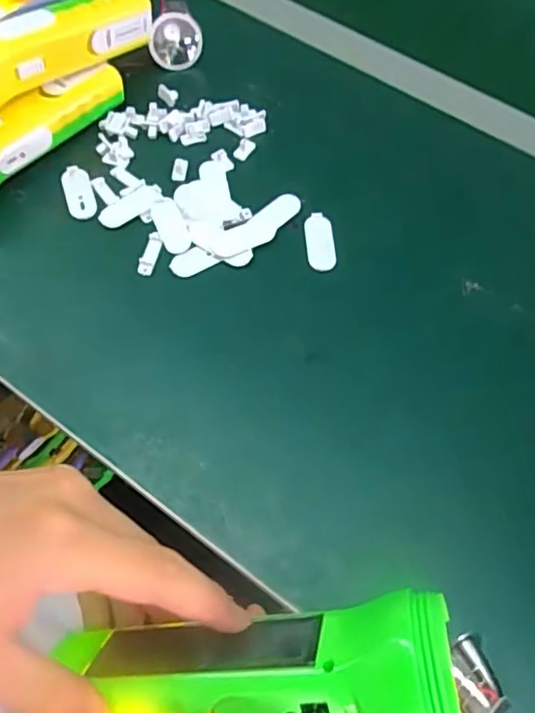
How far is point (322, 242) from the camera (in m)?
0.421
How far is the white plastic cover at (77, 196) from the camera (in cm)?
43.5
